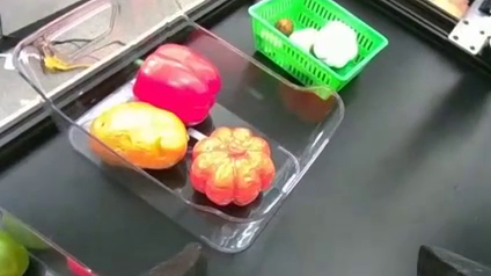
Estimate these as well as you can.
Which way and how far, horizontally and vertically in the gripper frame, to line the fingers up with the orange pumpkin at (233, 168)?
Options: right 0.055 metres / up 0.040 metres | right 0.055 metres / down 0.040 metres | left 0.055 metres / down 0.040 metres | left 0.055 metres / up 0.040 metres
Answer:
left 0.055 metres / down 0.040 metres
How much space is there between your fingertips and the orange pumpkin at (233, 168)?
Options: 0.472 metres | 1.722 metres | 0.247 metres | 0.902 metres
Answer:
0.247 metres
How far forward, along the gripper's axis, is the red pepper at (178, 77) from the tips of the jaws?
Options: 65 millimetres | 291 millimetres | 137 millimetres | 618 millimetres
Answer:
291 millimetres
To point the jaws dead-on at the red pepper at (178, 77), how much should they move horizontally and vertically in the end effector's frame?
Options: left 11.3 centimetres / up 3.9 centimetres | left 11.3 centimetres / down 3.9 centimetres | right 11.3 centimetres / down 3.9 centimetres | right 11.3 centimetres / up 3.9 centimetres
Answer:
left 11.3 centimetres / up 3.9 centimetres
